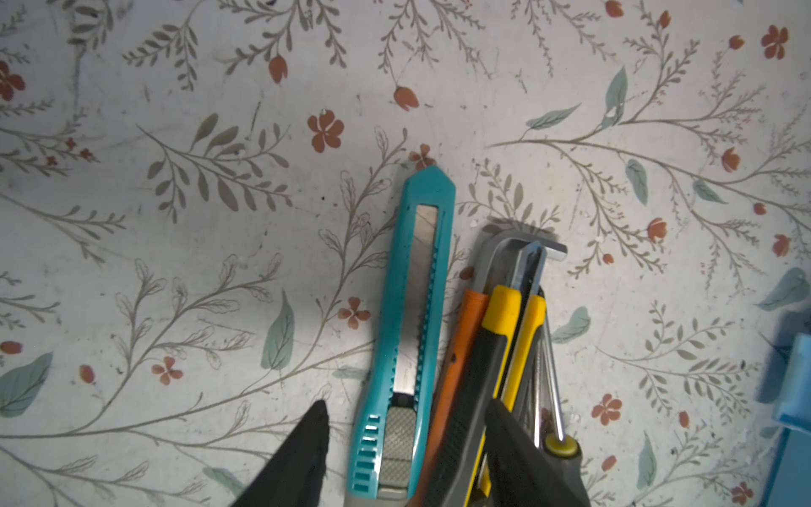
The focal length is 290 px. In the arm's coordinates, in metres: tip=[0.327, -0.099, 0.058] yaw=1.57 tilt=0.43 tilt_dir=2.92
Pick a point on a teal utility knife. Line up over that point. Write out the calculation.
Teal utility knife: at (421, 307)
Going straight down, the gripper lands at: (395, 371)
Offset right in the picture ≈ 0.014 m
Offset up in the picture ≈ 0.024 m
Picture right, in the arm's axes = (cos(yaw), sin(yaw)) = (cos(1.57), sin(1.57)) = (0.001, 1.000)
Picture up, in the arm's axes = (-sin(yaw), cos(yaw)) = (-1.000, 0.001)
Move = offset right * picture right + offset up * picture up = 0.014 * (0.001, 1.000) + 0.024 * (-1.000, 0.001) = (-0.024, 0.014) m
New position = tip + move = (0.327, -0.099) + (-0.024, 0.014) = (0.303, -0.085) m
Length of the move = sqrt((-0.024)^2 + 0.014^2) = 0.028 m
Lined up already (within 0.02 m)? 0.028 >= 0.02, so no
